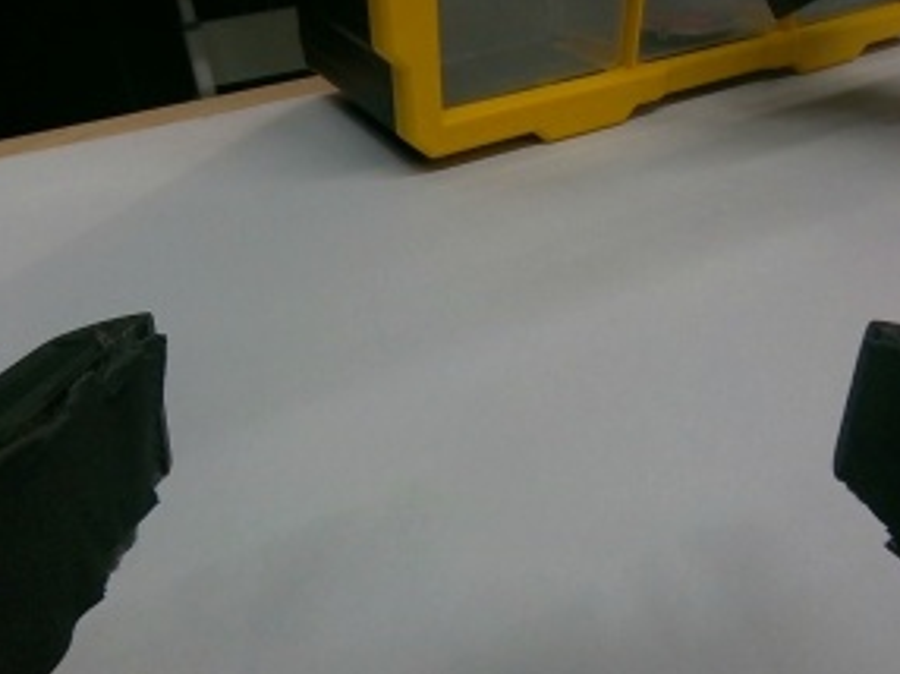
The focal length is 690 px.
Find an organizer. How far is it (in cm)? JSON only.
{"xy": [489, 42], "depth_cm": 32.2}
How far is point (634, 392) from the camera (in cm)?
20.4
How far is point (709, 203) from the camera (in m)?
0.295
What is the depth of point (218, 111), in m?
0.415
